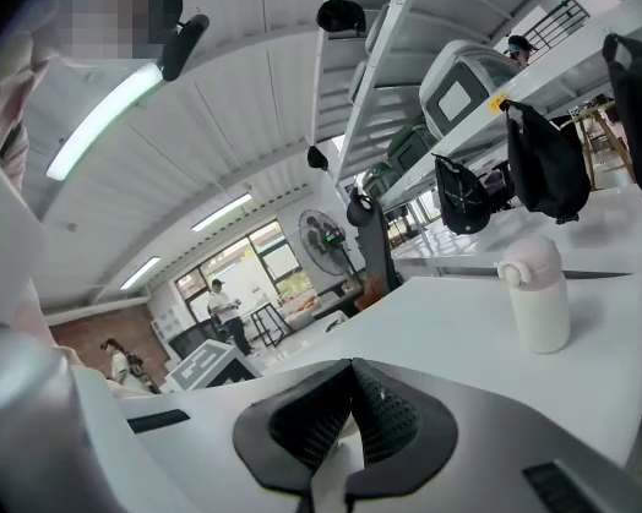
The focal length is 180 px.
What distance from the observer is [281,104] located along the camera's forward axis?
7.617 ft

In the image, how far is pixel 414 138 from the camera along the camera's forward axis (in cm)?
72.9

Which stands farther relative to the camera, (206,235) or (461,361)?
(206,235)

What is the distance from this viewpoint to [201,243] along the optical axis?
4936 mm

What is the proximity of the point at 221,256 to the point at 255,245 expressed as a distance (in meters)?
1.00

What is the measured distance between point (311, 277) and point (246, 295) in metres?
1.80

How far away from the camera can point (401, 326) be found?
402mm

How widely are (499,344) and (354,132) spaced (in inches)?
45.82

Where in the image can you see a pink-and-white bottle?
(537, 292)

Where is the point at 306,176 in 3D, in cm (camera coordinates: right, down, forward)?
(-42.2, -220.1, 495.6)

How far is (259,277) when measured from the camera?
4827 millimetres

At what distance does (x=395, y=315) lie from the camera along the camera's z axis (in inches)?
18.64

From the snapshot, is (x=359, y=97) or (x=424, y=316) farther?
(x=359, y=97)

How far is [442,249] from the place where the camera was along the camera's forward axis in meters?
0.86

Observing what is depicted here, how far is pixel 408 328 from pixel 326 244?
5.935 ft

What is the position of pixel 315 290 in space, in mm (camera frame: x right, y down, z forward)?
(-158, 923, 4928)

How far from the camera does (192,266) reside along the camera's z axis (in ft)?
15.68

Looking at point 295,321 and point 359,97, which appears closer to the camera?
point 359,97
